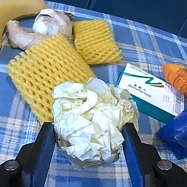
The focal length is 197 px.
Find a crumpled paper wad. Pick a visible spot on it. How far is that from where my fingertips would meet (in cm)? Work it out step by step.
Where the fingertips would meet: pixel (89, 127), depth: about 13.1 cm
Crumpled paper wad: pixel (91, 117), depth: about 11.1 cm
Ahead = object depth - fingertip depth = 11.1 - 13.1 = -2.0 cm
Right of the fingertips: about 0.1 cm
Down from the fingertips: about -1.1 cm
Straight-line distance = sqrt(ahead^2 + right^2 + down^2) = sqrt((-2.0)^2 + 0.1^2 + (-1.1)^2) = 2.3 cm
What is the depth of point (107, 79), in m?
0.248
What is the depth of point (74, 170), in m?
0.159
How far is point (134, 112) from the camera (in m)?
0.135
